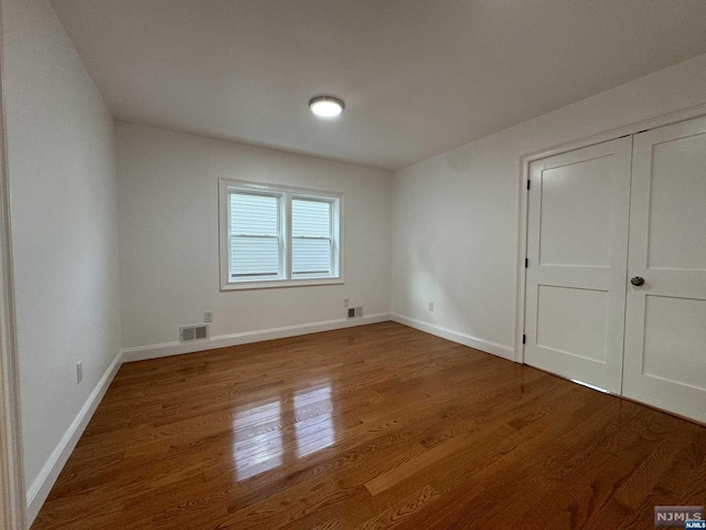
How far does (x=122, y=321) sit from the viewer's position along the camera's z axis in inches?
115

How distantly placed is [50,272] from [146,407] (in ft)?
3.97

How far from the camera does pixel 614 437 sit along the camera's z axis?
1740 millimetres

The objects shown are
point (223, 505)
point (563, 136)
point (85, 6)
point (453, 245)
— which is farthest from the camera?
point (453, 245)

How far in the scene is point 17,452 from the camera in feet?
3.45

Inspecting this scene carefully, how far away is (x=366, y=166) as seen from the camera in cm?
439

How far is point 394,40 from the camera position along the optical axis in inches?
69.1

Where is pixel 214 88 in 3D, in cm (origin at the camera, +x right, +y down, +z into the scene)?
(-115, -147, 229)

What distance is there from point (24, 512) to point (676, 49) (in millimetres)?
4251

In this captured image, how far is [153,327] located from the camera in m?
3.06

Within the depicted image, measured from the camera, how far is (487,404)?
6.98 feet

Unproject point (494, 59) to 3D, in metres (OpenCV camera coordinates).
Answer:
(0.99, -1.44, 1.93)

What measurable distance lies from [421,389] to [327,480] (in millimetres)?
1222

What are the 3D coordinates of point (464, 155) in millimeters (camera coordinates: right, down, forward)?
(1411, -1384, 3469)

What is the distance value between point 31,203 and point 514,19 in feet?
8.93

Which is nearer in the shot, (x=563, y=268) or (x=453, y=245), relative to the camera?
(x=563, y=268)

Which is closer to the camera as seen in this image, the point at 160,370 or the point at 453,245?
the point at 160,370

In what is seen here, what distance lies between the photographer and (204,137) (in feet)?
10.7

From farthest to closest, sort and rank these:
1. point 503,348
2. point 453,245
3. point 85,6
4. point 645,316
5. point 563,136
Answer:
point 453,245, point 503,348, point 563,136, point 645,316, point 85,6

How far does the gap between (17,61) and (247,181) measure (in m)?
2.29

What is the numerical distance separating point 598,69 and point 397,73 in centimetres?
146

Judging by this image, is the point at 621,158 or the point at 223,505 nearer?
the point at 223,505

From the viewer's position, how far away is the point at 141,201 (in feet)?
9.75
